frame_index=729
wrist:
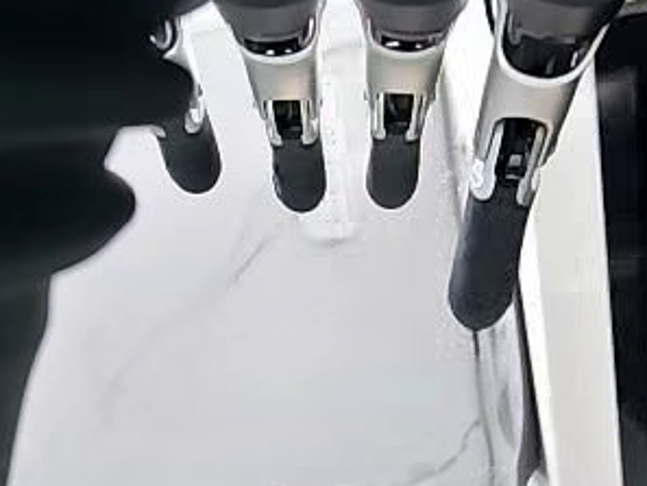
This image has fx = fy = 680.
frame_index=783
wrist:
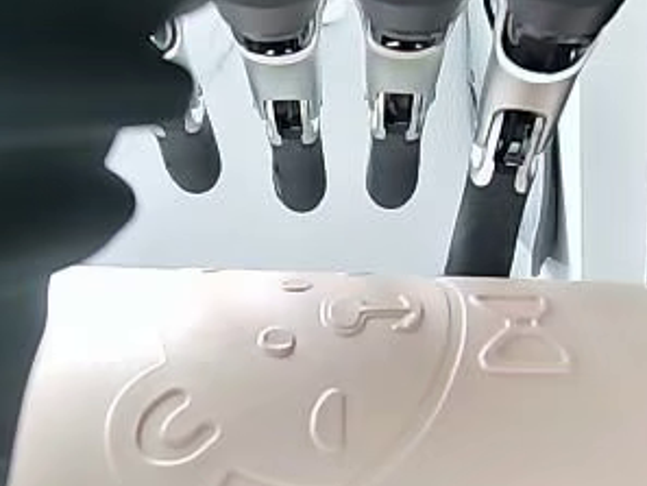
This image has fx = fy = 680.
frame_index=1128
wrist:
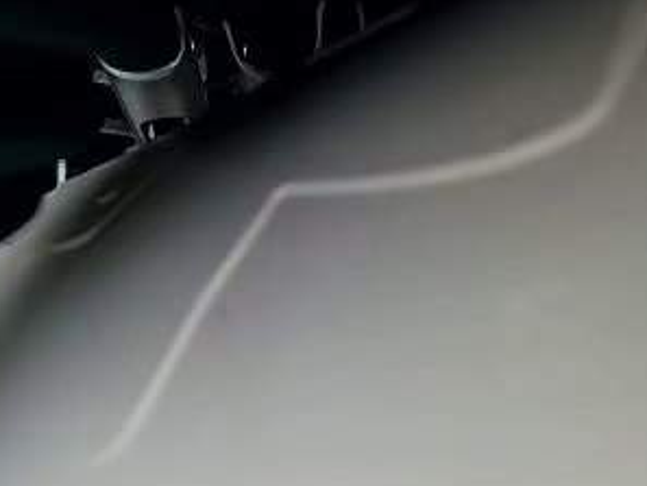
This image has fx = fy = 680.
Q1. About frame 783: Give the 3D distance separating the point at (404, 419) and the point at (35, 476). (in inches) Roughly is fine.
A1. 2

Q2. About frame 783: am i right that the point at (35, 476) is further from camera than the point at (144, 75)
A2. yes

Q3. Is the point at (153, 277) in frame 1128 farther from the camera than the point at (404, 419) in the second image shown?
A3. no

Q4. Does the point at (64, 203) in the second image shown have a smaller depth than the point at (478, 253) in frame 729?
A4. yes

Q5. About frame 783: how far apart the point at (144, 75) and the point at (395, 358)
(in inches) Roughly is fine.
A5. 2

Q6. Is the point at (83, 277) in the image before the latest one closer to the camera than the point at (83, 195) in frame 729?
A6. no

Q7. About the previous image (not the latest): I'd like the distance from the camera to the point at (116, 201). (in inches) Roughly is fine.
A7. 3

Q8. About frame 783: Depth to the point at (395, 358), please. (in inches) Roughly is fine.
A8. 4

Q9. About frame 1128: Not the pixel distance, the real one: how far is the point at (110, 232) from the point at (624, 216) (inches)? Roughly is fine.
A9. 2

